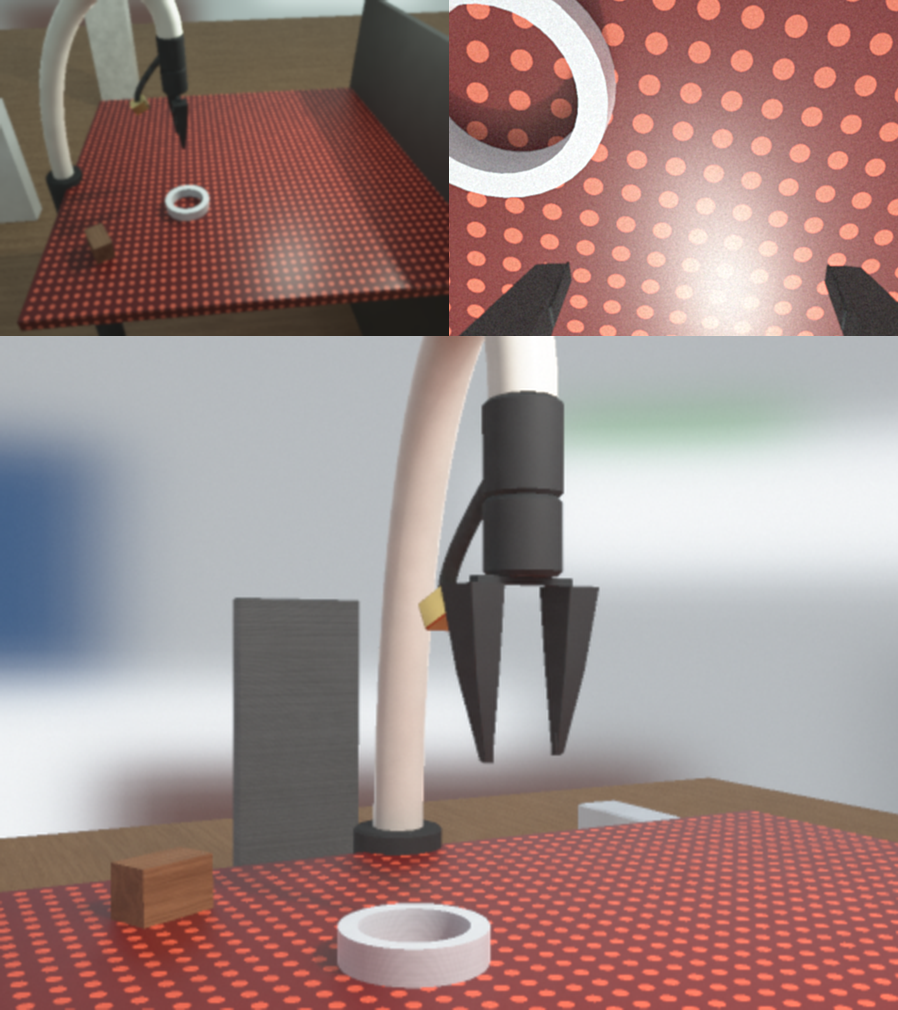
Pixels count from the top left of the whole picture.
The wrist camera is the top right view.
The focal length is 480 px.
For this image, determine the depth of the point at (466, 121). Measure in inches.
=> I'd say 9.6 inches.
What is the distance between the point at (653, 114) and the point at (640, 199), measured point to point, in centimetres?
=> Roughly 4.9 centimetres.
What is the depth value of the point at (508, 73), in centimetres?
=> Its depth is about 23.1 centimetres.
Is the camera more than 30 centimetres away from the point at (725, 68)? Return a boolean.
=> False
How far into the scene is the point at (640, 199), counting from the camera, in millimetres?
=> About 259 millimetres from the camera.
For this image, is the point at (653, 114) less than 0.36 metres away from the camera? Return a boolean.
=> True
